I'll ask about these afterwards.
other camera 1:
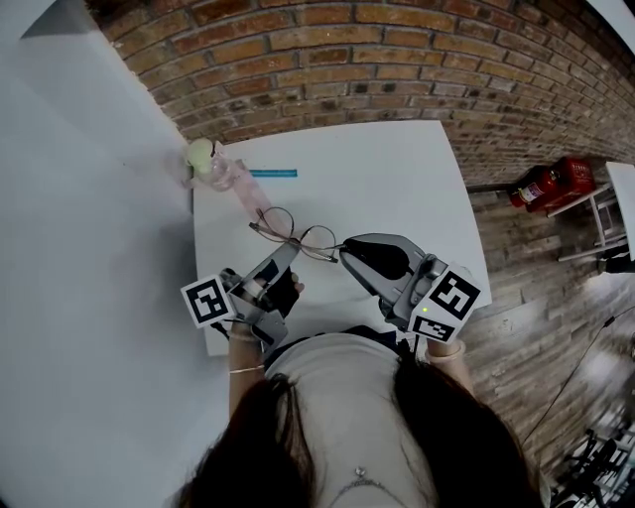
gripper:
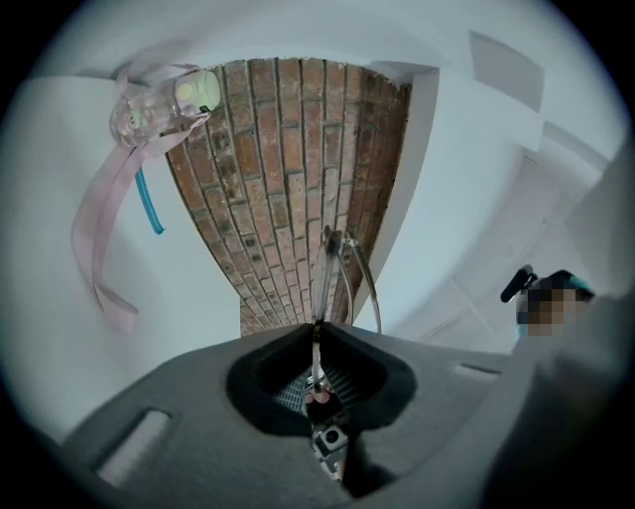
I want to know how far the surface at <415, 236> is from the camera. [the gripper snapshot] 57.1 cm
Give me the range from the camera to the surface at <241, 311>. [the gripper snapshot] 77.4 cm
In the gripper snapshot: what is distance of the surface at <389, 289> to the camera 89.6 cm
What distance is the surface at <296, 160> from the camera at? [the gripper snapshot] 38.1 cm
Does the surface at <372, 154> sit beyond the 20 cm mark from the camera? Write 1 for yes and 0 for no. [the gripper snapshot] 1
